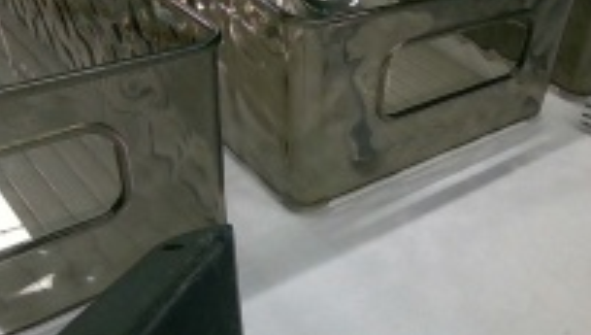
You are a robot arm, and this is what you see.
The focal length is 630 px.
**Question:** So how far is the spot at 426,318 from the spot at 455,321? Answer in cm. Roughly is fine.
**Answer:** Roughly 1 centimeter

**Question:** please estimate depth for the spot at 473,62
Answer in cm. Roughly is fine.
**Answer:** Roughly 33 centimeters

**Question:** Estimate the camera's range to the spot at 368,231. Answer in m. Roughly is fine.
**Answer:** Roughly 0.24 meters

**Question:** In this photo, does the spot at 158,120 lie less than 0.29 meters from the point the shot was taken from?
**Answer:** Yes

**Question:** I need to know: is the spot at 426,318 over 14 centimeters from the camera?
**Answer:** Yes

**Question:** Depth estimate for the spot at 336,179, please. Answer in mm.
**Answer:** Roughly 241 millimeters

